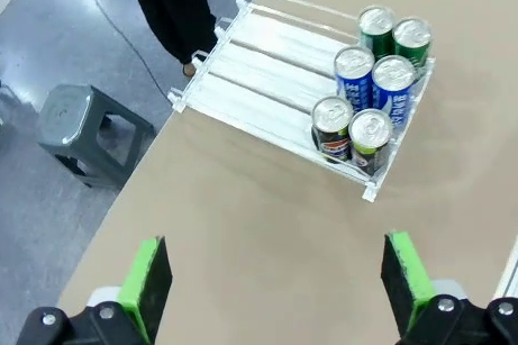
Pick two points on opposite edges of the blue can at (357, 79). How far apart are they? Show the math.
Actual size: about 4.4 cm
Opposite edges: (336, 79), (371, 79)
Size in the image = 371 - 336 = 35 px
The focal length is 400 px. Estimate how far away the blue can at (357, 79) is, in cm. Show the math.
Depth = focal length * actual size / size in the image = 400 * 4.4 / 35 = 50.3 cm
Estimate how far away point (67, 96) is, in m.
1.430
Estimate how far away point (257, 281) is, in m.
0.544
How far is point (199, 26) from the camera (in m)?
1.448
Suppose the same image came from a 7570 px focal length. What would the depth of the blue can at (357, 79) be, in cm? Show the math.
Depth = focal length * actual size / size in the image = 7570 * 4.4 / 35 = 951.7 cm
